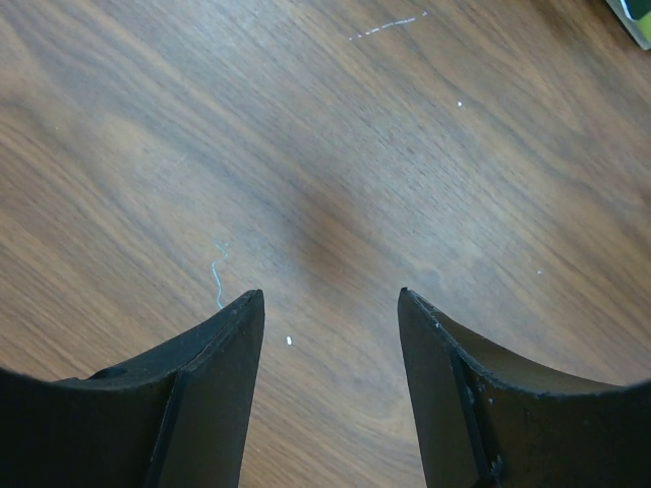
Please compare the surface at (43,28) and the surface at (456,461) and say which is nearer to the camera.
The surface at (456,461) is closer to the camera.
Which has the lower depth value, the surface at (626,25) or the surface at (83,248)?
The surface at (626,25) is nearer.
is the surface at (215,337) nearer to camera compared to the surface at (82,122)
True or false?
True.
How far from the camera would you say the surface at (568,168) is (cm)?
That's 23.3 centimetres.
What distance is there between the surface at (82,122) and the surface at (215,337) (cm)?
20.5 centimetres
